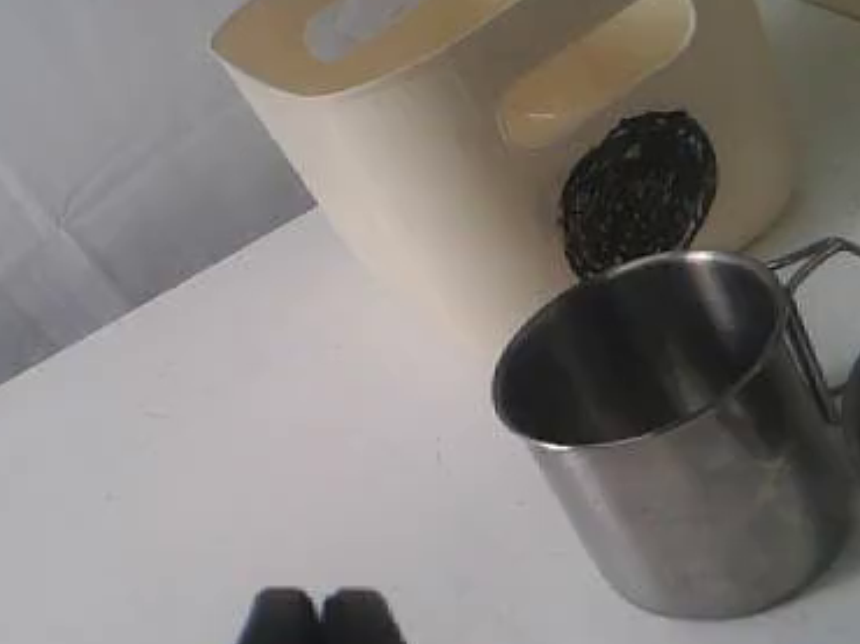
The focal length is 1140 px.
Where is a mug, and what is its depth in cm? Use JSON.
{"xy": [684, 435], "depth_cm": 28.3}
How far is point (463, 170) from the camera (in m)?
0.40
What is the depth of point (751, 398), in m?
0.28
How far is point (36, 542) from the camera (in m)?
0.57
